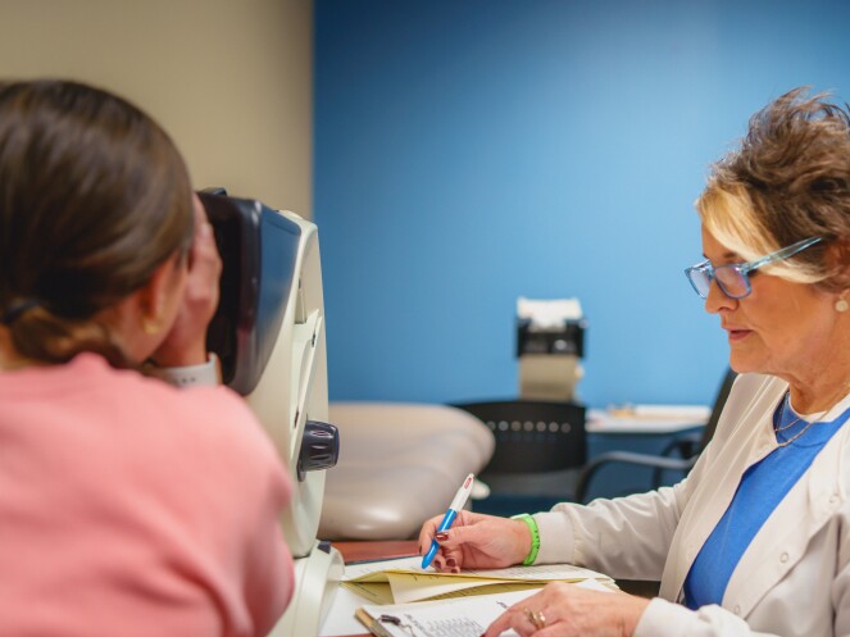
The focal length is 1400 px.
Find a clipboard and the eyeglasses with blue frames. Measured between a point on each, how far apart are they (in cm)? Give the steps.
Clipboard: at (459, 622), depth ~ 158.4 cm
Eyeglasses with blue frames: at (739, 272), depth ~ 170.8 cm
Offset across the image ~ 52.5 cm
Depth offset = 170.8 - 158.4 = 12.4 cm
Distance = sqrt(offset across the image**2 + depth offset**2) = sqrt(52.5**2 + 12.4**2) = 53.9 cm
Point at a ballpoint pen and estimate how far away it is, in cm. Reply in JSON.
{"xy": [450, 517], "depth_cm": 178.3}
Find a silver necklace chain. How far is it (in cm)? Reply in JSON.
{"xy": [833, 401], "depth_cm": 174.7}
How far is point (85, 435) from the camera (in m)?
1.166
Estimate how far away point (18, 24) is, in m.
2.376
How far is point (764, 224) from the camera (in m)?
1.691
